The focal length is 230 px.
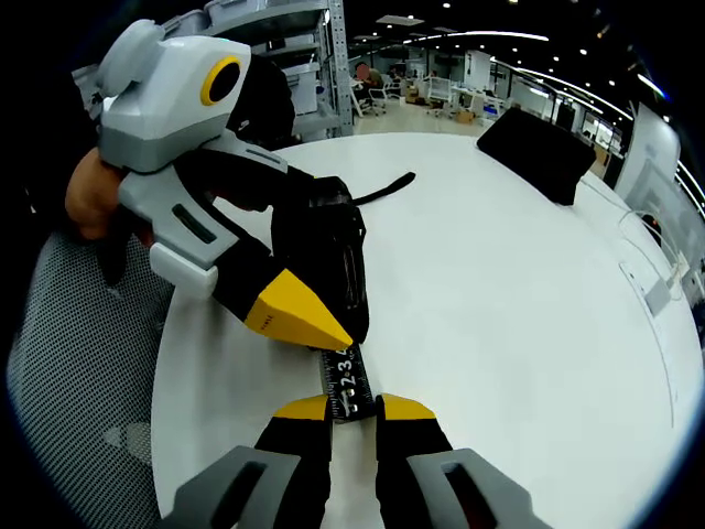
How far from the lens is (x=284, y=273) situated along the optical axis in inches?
3.94

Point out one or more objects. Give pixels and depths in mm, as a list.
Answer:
- case [325, 248]: 108 mm

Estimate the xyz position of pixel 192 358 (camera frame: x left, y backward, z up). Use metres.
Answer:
(0.130, -0.146, -0.064)

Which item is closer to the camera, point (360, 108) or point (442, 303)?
point (442, 303)

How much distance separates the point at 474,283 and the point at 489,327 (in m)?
0.041

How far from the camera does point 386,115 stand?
3.029 metres

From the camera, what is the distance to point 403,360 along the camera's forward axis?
5.59 inches

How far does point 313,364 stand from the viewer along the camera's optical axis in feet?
0.475

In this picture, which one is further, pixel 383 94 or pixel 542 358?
pixel 383 94

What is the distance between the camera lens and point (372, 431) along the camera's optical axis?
0.116 m

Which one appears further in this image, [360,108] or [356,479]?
[360,108]

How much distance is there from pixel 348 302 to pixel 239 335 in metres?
0.098

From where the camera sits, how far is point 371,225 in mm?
226

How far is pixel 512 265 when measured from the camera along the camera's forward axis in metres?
0.185

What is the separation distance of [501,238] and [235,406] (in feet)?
0.918

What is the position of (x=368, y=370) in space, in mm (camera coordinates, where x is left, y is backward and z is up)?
(-9, -140, -58)

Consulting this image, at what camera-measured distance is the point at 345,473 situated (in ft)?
0.326

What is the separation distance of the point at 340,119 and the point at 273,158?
0.864m
